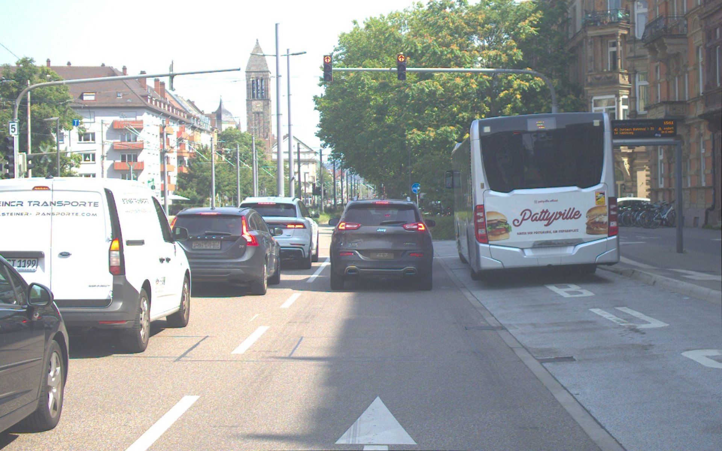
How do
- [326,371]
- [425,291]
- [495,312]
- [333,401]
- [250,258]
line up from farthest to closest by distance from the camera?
[425,291] → [250,258] → [495,312] → [326,371] → [333,401]

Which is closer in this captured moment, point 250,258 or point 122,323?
point 122,323

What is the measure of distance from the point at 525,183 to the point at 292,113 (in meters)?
39.5

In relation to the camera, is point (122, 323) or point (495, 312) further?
point (495, 312)

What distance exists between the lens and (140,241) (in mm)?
12985

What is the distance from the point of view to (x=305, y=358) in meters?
12.9

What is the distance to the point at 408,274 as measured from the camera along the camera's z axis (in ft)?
74.0

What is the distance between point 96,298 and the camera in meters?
12.6

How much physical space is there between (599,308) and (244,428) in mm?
9869

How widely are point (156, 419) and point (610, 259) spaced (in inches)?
569

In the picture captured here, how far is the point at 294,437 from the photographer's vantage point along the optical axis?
859 cm

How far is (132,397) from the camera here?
10.3 meters

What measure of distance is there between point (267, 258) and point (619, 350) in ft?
29.7

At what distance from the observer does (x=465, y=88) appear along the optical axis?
77657mm

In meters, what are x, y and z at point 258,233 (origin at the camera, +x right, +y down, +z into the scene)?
(-1.64, 0.20, 21.16)

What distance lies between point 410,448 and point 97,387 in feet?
12.1

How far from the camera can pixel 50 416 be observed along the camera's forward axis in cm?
842

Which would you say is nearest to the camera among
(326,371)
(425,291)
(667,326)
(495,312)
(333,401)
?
(333,401)

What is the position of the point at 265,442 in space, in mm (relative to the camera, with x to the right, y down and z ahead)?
(-600, 1416, 8306)

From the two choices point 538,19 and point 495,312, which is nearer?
point 495,312

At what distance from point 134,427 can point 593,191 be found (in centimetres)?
1467

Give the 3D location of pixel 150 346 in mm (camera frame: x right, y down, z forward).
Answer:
(-2117, 1266, 13095)

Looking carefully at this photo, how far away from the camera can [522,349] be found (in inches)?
543
